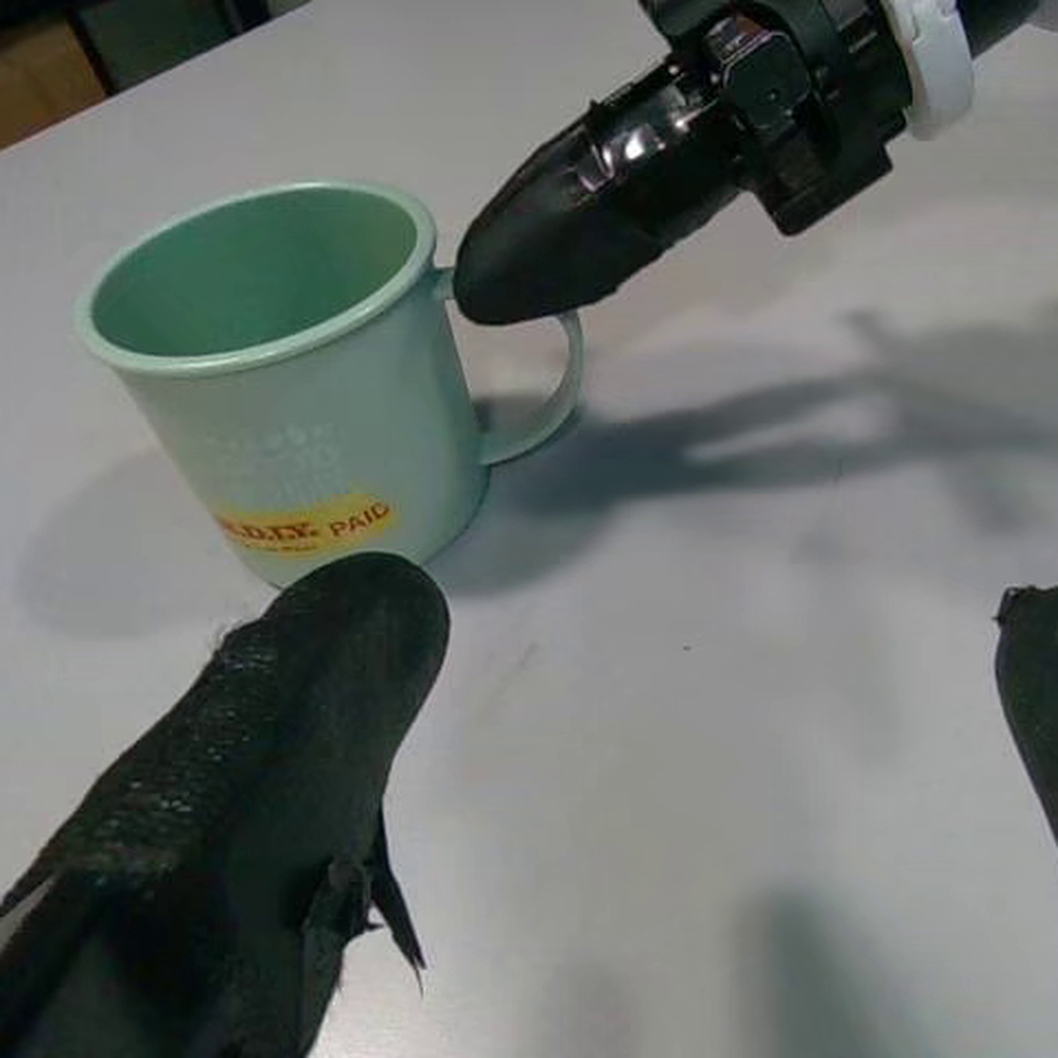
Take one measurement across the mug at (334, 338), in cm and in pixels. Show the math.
Actual size ≈ 10.8 cm
Edges: (234, 198), (467, 522)
Size in the image = sqrt((467 - 234)^2 + (522 - 198)^2) = 399 px
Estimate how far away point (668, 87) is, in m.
0.195
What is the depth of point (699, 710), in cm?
21.6
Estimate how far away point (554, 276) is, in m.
0.212
